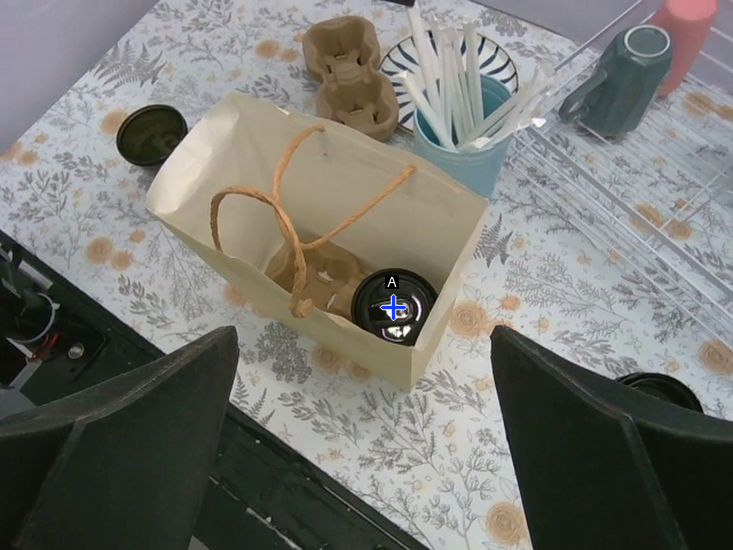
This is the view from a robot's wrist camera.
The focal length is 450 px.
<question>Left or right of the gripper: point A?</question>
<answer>Right</answer>
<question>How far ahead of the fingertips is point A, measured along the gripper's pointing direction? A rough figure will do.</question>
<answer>175 mm</answer>
